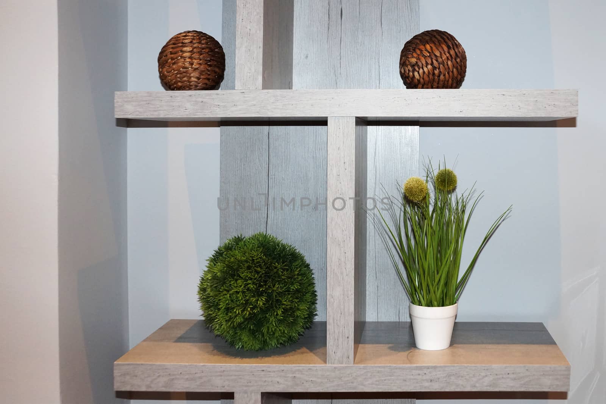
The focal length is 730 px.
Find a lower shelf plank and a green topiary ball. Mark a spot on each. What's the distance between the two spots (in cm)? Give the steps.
Lower shelf plank: pixel (368, 370), depth ≈ 137.5 cm
Green topiary ball: pixel (258, 292), depth ≈ 139.7 cm
Gap across the image ≈ 25.3 cm
Depth gap = 139.7 - 137.5 = 2.2 cm
Distance = √(gap across the image² + depth gap²) = √(25.3² + 2.2²) = 25.4 cm
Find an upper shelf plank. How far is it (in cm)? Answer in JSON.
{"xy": [351, 104], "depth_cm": 136.5}
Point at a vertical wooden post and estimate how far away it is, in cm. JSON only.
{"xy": [346, 237], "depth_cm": 136.5}
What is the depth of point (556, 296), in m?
1.646
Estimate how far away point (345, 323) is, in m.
1.371
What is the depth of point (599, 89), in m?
1.623
